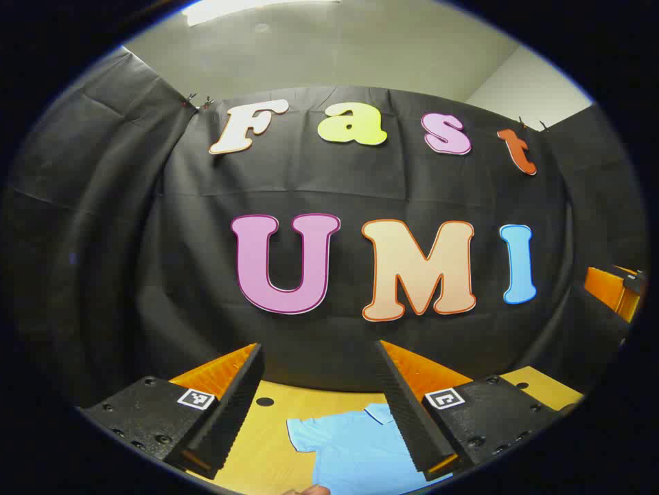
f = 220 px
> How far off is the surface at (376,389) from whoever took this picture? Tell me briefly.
537 mm, roughly.
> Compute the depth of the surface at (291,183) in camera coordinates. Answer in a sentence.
The camera is 610 mm from the surface at (291,183).
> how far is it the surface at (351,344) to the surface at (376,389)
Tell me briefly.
Approximately 226 mm.
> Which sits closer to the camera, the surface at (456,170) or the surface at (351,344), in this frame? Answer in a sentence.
The nearer one is the surface at (351,344).
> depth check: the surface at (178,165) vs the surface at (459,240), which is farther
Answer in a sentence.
I'd go with the surface at (178,165).
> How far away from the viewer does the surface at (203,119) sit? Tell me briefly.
701 mm.
